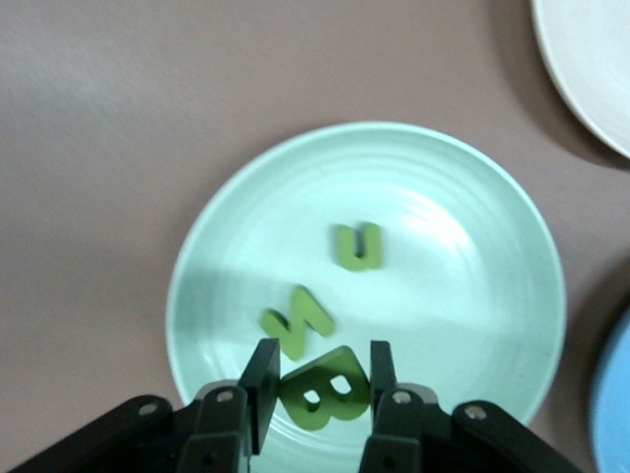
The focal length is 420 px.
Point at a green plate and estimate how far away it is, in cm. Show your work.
Pixel: (455, 213)
Edge pixels: (169, 349), (551, 238)
Span in pixels = √((551 − 169)² + (349 − 238)²) = 398 px
True span ≈ 19.5 cm
Distance from the camera = focal length × true span ÷ span in pixels = 420 × 19.5 ÷ 398 = 20.6 cm
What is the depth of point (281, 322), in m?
0.22
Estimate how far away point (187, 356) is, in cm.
20.0
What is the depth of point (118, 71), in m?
0.20
